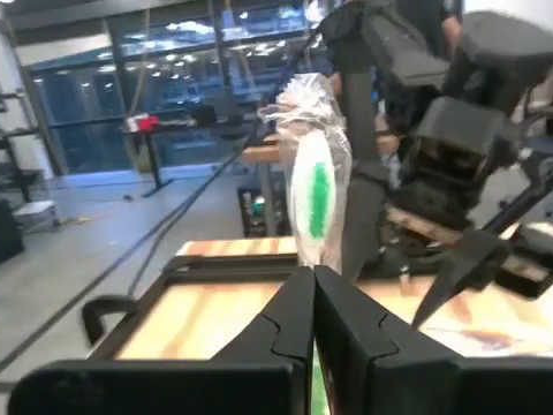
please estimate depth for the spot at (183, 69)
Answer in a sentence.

Along the camera's viewing axis, the spot at (183, 69) is 172.7 inches out.

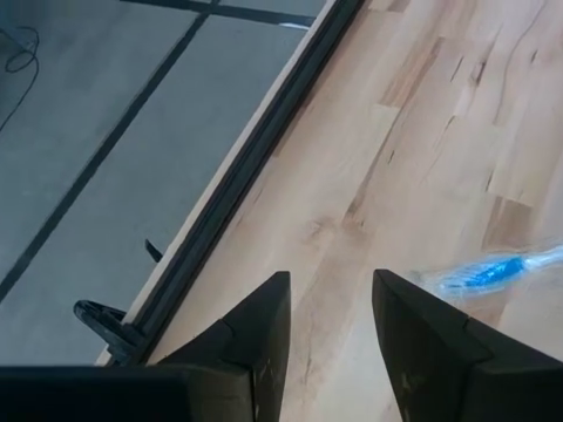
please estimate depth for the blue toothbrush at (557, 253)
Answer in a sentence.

Along the camera's viewing axis, the blue toothbrush at (557, 253) is 5.6 inches out.

